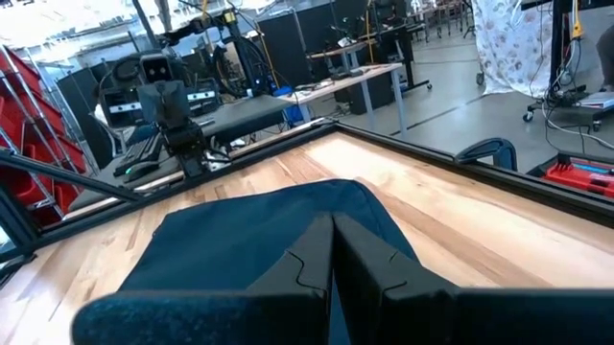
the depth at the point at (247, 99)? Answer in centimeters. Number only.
156.9

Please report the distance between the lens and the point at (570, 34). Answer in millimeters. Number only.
2291

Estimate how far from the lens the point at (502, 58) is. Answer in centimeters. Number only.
297.1

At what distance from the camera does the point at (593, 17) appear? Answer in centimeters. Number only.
218.0

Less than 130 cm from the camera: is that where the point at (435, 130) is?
no

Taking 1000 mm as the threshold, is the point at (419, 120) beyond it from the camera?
yes

